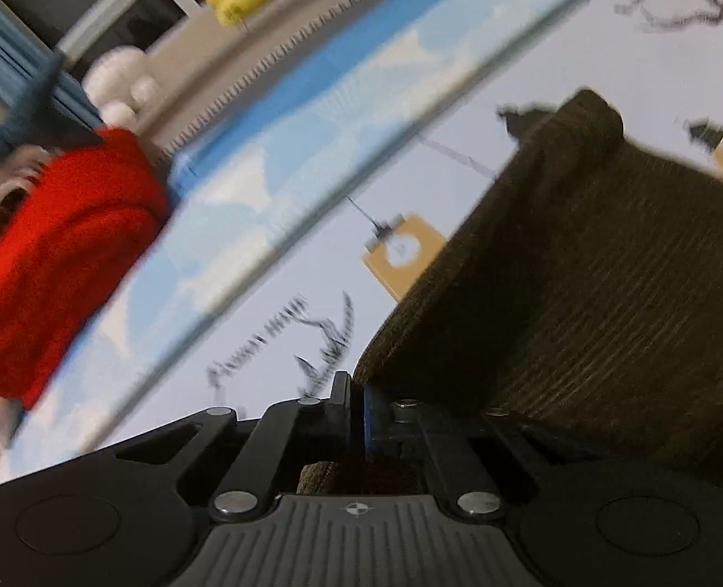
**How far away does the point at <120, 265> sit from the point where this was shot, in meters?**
0.631 m

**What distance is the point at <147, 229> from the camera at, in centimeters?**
62.7 cm

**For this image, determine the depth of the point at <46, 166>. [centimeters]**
64.9 cm

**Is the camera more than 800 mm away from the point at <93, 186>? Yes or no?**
No

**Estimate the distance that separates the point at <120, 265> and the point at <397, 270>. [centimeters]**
54.3 cm

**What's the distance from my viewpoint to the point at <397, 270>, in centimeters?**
32.5 cm

